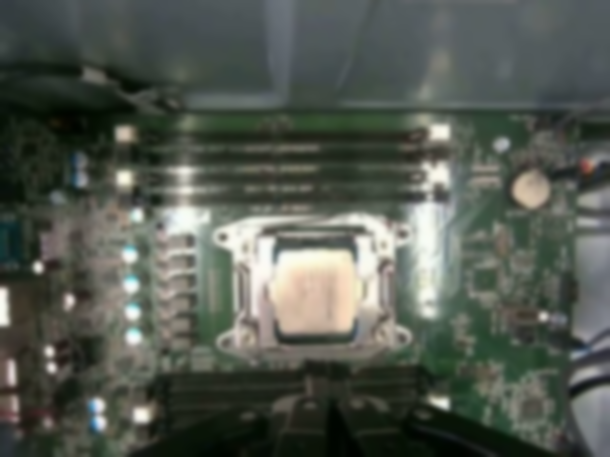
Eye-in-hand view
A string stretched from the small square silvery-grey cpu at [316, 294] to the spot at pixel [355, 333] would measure 3 cm.
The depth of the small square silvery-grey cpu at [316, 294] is 19 cm.
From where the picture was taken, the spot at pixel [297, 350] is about 20 cm away.
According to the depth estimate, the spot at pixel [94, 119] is 19 cm from the camera.
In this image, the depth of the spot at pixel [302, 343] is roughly 20 cm.
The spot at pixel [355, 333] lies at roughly 20 cm from the camera.
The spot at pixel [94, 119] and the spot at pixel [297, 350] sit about 16 cm from each other.
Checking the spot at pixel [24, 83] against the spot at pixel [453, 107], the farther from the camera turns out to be the spot at pixel [453, 107].
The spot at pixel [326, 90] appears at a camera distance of 17 cm.
